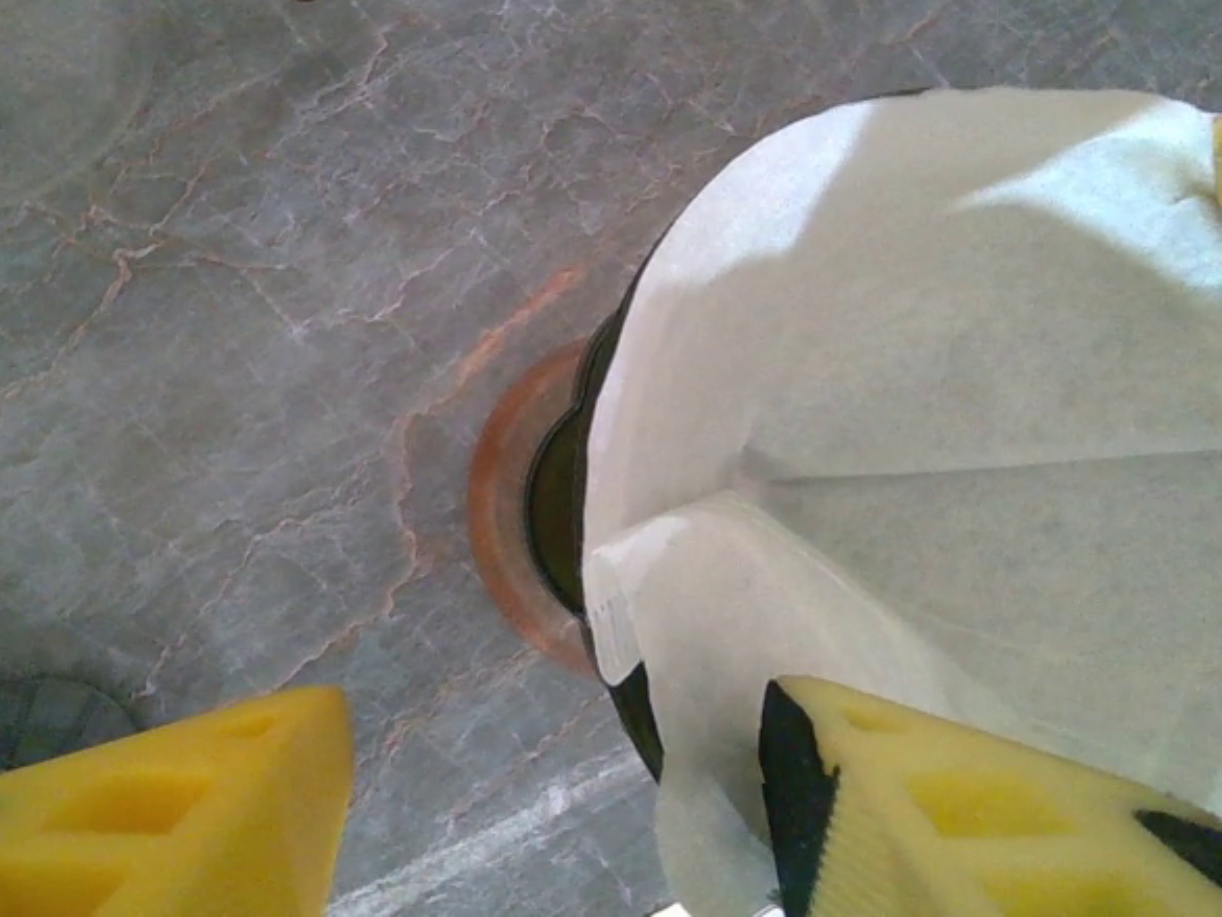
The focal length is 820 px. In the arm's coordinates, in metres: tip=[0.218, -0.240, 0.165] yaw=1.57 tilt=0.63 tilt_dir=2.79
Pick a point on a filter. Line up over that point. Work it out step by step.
Filter: pixel (930, 374)
Where the gripper would land: (435, 603)
Gap right in the image ≈ 0.062 m
Gap up in the image ≈ 0.043 m
Image right, in the arm's axes = (cos(yaw), sin(yaw)) = (cos(1.57), sin(1.57)) = (0.001, 1.000)
Image up, in the arm's axes = (-sin(yaw), cos(yaw)) = (-1.000, 0.001)
Move = gap right * image right + gap up * image up = 0.062 * (0.001, 1.000) + 0.043 * (-1.000, 0.001) = (-0.043, 0.062) m
Target = tip + move = (0.218, -0.240) + (-0.043, 0.062) = (0.175, -0.178) m
Distance to move = sqrt((-0.043)^2 + 0.062^2) = 0.075 m
Lined up before the move (within 0.02 m)? 0.075 >= 0.02, so no
